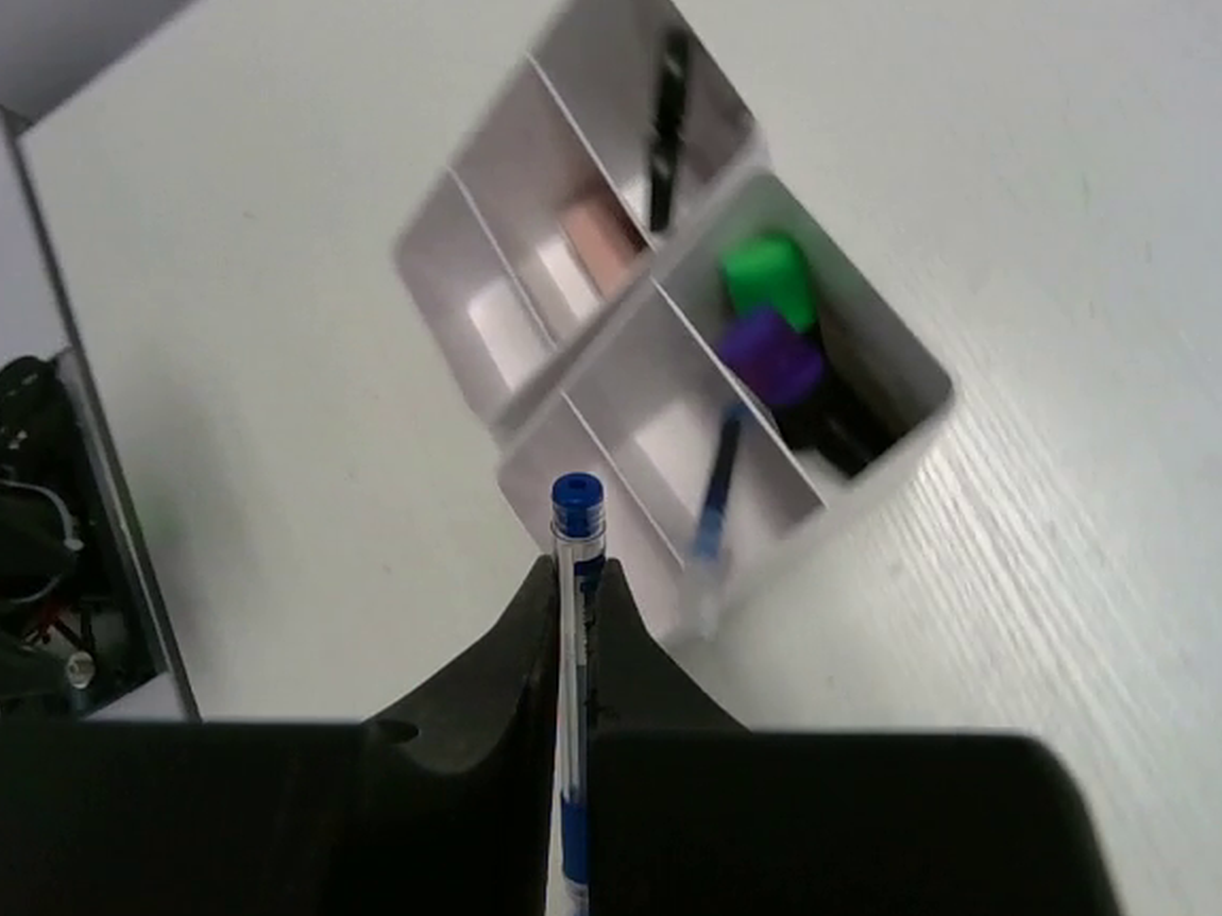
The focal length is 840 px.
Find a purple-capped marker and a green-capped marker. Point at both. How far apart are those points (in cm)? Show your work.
Purple-capped marker: pixel (770, 358), depth ~ 28.5 cm
Green-capped marker: pixel (766, 281), depth ~ 28.3 cm
Gap in the image plane ~ 2.6 cm
Depth gap = 28.5 - 28.3 = 0.2 cm
Distance = sqrt(gap in the image plane**2 + depth gap**2) = sqrt(2.6**2 + 0.2**2) = 2.6 cm
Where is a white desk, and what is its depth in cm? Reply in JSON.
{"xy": [1042, 600], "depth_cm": 33.2}
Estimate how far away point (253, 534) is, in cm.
44.7
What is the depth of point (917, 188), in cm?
36.7
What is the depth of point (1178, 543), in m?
0.321
